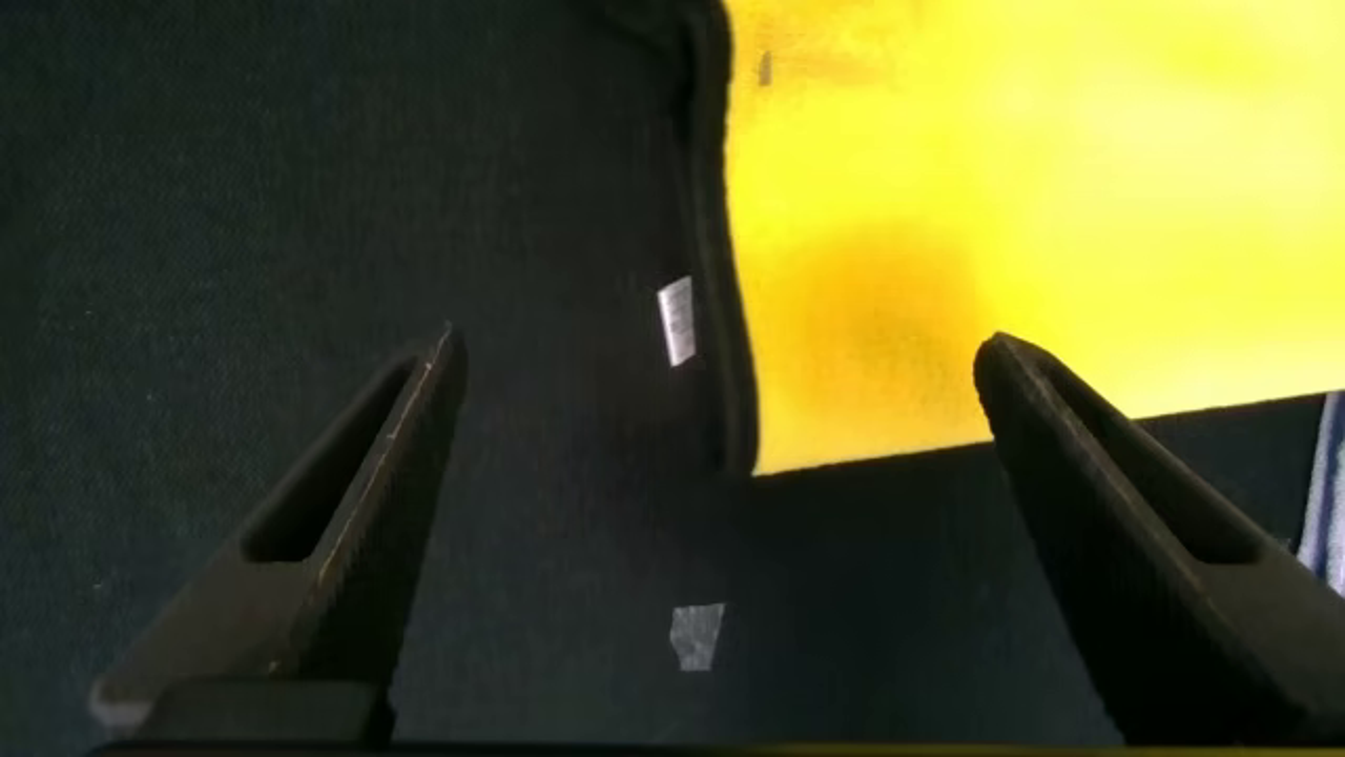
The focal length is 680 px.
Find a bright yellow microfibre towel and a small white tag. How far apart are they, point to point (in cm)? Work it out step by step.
Bright yellow microfibre towel: pixel (1039, 169), depth ≈ 20.0 cm
Small white tag: pixel (675, 295), depth ≈ 21.4 cm
Gap across the image ≈ 11.3 cm
Depth gap = 21.4 - 20.0 = 1.4 cm
Straight-line distance = √(gap across the image² + depth gap²) = √(11.3² + 1.4²) = 11.4 cm
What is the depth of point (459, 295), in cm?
21.0
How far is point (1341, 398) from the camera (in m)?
0.231
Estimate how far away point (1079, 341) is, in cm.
21.1
